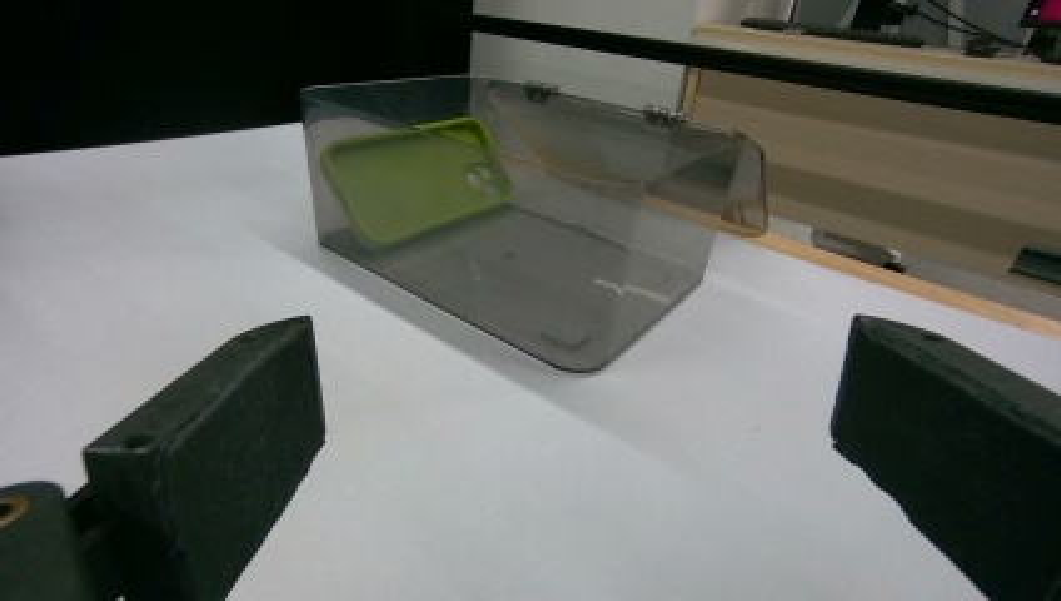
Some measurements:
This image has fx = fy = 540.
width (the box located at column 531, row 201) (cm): 25.0
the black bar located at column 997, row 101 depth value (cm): 85.0
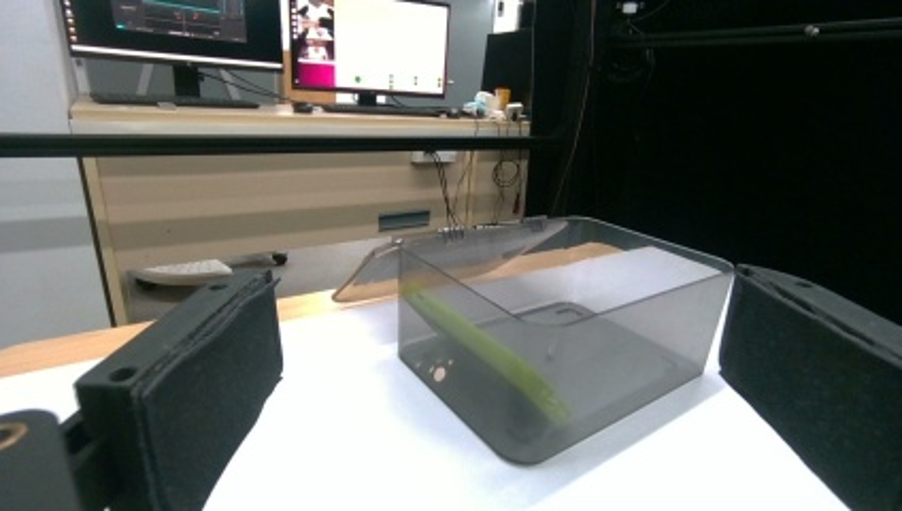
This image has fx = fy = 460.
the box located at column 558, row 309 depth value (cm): 49.4
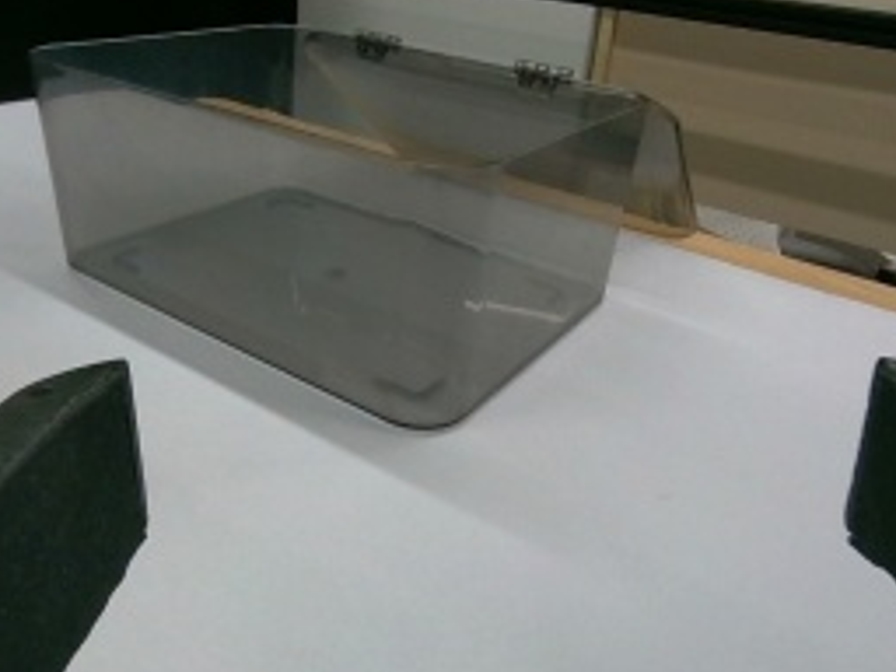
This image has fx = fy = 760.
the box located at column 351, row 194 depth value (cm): 24.4
